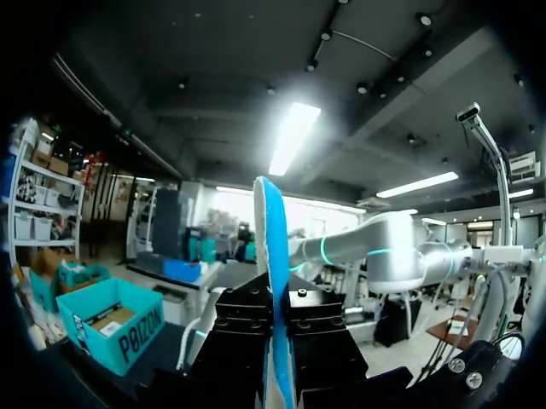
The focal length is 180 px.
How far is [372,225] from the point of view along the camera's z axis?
0.364m

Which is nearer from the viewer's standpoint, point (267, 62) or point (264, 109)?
point (267, 62)

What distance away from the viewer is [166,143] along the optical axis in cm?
329.6

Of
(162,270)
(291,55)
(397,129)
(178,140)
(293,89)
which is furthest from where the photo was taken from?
(178,140)

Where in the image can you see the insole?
[275, 282]

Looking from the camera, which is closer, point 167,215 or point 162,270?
point 162,270

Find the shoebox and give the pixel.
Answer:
(107,327)

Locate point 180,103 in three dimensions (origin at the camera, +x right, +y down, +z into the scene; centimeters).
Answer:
(-170.4, -184.7, 238.8)

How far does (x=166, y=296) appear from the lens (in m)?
1.370

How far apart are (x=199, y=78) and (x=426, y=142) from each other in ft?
13.316

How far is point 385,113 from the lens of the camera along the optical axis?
1.711 meters

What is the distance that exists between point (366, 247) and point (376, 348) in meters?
1.999

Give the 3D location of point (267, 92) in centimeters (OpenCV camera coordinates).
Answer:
(-16.7, -176.1, 228.9)

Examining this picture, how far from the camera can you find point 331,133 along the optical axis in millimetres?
2632

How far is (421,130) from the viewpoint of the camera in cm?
215.6

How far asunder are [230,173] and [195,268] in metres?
4.070

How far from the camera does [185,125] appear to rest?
320.5 centimetres

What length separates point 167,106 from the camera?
2.356m

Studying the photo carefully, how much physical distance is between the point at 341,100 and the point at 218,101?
6.379 feet
